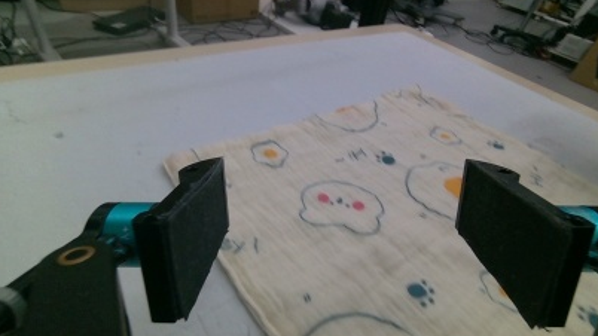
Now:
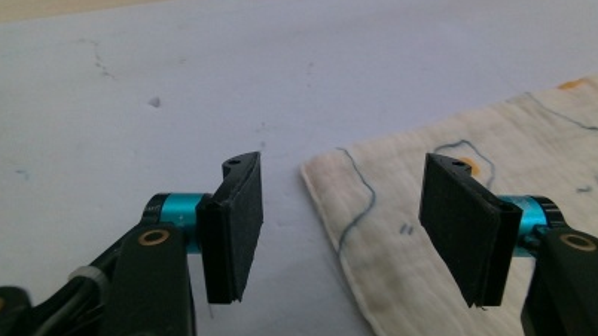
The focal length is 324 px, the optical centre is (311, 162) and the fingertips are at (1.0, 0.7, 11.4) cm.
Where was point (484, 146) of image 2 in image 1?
[284, 143]
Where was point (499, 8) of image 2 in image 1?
[308, 69]
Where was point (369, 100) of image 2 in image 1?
[212, 122]
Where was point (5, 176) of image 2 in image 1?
out of view
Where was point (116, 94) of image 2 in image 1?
[26, 132]
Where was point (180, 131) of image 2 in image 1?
[78, 150]
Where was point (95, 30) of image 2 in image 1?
[8, 94]
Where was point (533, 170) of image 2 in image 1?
[312, 152]
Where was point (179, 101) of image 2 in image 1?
[77, 134]
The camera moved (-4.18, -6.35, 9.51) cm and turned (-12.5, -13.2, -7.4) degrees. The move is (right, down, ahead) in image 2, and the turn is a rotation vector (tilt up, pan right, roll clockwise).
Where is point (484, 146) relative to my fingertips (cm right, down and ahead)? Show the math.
Match in image 1: (284, 143)
Lens distortion: small
Without the rotation = (284, 143) rotated by (12.5, 13.2, 7.4) degrees = (367, 71)
Parallax in x = 367 - 484 = -117 px
Pixels from centre = 367 - 311 = 56 px
Depth = (focal length · move right - pixels from centre · move ahead) / parallax = (324 · (-4.18) - 56 · 9.51) / (-117) = (-1354.32 - 532.56) / (-117) = -1886.88 / (-117) = 16.1 cm
Right of the camera = (x - centre x) · depth / focal length = (484 - 311) · 16.1 / 324 = 8.6 cm
Down from the camera = (y - centre y) · depth / focal length = (146 - 162) · 16.1 / 324 = -0.8 cm
Offset = (right, down, depth) - fingertips = (8.6, -0.8, 16.1) - (1.0, 0.7, 11.4) = (7.6, -1.5, 4.7) cm
Between the fingers? no
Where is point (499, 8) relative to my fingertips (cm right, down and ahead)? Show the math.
Match in image 1: (308, 69)
Lens distortion: small
Without the rotation = (308, 69) rotated by (12.5, 13.2, 7.4) degrees = (406, -13)
Parallax in x = 406 - 499 = -93 px
Pixels from centre = 406 - 311 = 95 px
Depth = (focal length · move right - pixels from centre · move ahead) / parallax = (324 · (-4.18) - 95 · 9.51) / (-93) = (-1354.32 - 903.45) / (-93) = -2257.77 / (-93) = 24.3 cm
Right of the camera ≈ 14.3 cm
Down from the camera ≈ -11.6 cm
Offset = (right, down, depth) - fingertips = (14.3, -11.6, 24.3) - (1.0, 0.7, 11.4) = (13.3, -12.3, 12.9) cm
Between the fingers? no
